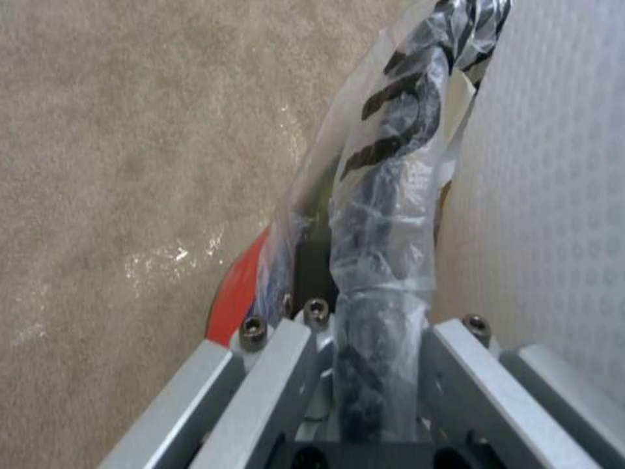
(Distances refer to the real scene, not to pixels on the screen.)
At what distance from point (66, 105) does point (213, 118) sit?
185 mm

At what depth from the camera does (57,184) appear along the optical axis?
0.37 m

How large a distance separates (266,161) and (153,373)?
26.6 cm

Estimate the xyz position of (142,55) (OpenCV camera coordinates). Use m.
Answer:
(-0.252, -0.196, 0.470)

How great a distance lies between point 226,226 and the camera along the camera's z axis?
43.0 centimetres

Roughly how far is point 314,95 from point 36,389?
1.599 ft

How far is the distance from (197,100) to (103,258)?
0.22 m

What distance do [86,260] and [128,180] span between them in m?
0.09

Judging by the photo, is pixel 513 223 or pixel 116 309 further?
pixel 116 309

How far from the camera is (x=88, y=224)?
37.1 centimetres

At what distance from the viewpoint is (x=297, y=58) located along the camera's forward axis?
591mm

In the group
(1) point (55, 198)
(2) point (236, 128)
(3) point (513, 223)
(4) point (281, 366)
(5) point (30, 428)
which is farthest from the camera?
(2) point (236, 128)

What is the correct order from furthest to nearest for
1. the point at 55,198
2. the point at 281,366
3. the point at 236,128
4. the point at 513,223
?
the point at 236,128, the point at 55,198, the point at 513,223, the point at 281,366

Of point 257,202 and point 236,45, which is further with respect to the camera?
point 236,45

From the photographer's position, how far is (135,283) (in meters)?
0.37

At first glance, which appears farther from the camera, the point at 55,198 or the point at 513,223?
the point at 55,198

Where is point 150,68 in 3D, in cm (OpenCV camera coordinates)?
(-23.9, -18.2, 46.9)

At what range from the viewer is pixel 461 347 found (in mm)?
78

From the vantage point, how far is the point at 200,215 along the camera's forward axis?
42.2 cm

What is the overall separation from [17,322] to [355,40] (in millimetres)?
650

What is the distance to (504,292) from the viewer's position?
121 mm

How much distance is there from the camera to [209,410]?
0.240 ft

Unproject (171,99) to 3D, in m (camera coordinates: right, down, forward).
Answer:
(-0.205, -0.144, 0.464)
